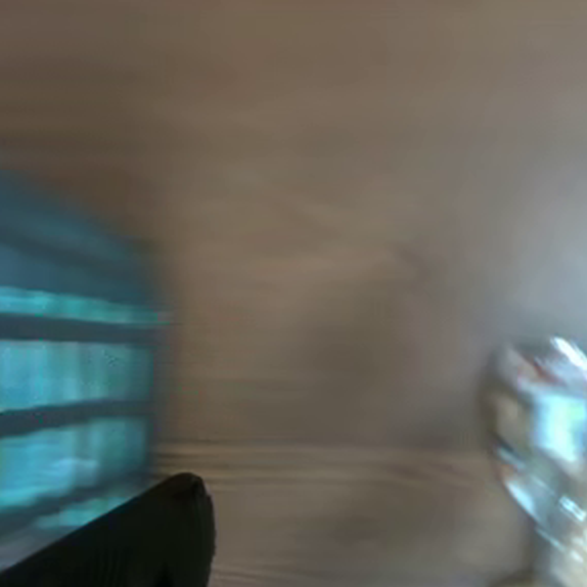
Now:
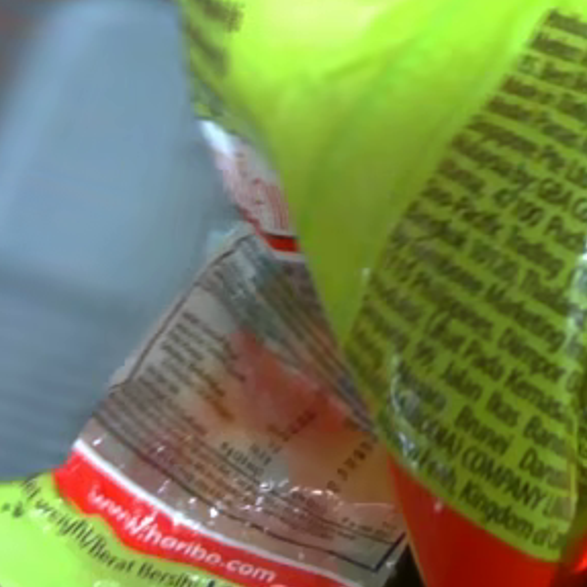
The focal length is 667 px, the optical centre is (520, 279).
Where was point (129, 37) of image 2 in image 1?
out of view
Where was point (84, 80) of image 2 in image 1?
out of view
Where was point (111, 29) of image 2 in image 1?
out of view
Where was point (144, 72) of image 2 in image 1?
out of view
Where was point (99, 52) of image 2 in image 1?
out of view
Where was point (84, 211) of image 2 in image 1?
out of view
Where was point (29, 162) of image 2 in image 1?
out of view
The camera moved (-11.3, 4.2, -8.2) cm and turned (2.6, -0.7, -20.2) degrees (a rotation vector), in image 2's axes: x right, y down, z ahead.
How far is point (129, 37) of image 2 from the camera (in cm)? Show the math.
Same point in image 1: out of view, so can't triangulate
Depth by eye ~ 46.7 cm
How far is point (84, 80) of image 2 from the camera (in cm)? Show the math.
Same point in image 1: out of view, so can't triangulate
Depth by eye ~ 45.5 cm
